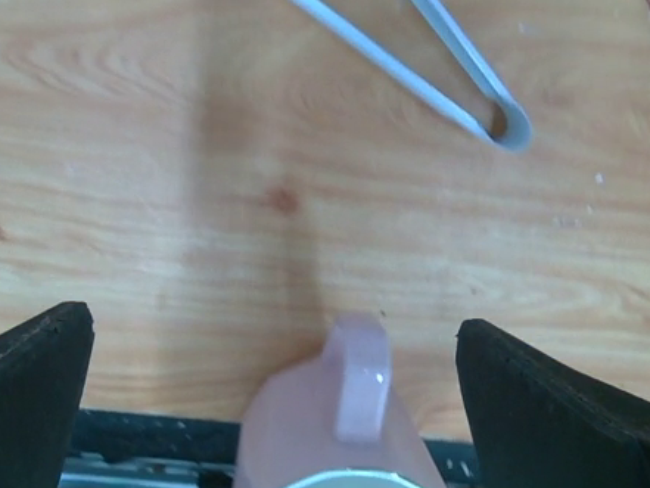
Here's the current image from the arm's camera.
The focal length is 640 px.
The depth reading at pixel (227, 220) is eleven inches.
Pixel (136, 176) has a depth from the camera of eleven inches.
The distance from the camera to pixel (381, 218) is twelve inches.
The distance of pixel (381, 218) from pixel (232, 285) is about three inches.
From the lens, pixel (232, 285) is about twelve inches away.
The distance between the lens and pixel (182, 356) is twelve inches.
